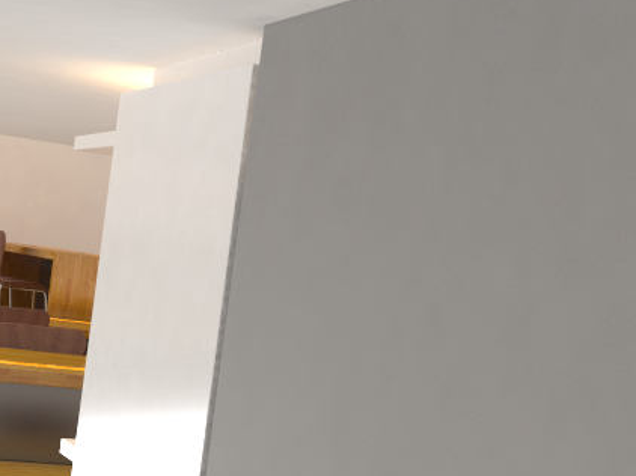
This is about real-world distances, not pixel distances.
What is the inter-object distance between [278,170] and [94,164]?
422 inches

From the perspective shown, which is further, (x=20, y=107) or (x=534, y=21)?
(x=20, y=107)

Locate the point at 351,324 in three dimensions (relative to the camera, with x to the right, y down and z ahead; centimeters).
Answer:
(2, 5, 85)

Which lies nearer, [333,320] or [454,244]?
[454,244]

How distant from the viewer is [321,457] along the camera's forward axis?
0.86 meters

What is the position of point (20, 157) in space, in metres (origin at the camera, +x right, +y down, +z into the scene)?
(-2.53, -0.69, 11.21)

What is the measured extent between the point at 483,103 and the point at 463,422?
0.17 m

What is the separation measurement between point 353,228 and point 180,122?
0.37 m

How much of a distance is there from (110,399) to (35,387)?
3286mm

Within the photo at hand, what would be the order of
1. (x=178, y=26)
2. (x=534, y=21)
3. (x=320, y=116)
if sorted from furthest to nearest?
1. (x=178, y=26)
2. (x=320, y=116)
3. (x=534, y=21)

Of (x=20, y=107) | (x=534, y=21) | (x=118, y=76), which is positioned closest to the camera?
(x=534, y=21)

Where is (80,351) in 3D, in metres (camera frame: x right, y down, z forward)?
(-0.97, 0.47, 5.41)

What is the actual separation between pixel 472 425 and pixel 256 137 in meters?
0.38

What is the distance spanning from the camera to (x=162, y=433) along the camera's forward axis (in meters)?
1.13

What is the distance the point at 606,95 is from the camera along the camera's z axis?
0.65 meters

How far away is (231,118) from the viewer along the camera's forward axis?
1082 millimetres

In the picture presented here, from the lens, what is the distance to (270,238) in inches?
38.5

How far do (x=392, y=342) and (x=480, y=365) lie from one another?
0.09m

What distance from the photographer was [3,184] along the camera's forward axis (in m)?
11.2

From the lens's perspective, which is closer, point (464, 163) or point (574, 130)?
point (574, 130)

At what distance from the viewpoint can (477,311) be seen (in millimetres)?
725

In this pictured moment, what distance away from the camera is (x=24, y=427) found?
4436 mm

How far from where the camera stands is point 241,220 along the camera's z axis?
103cm
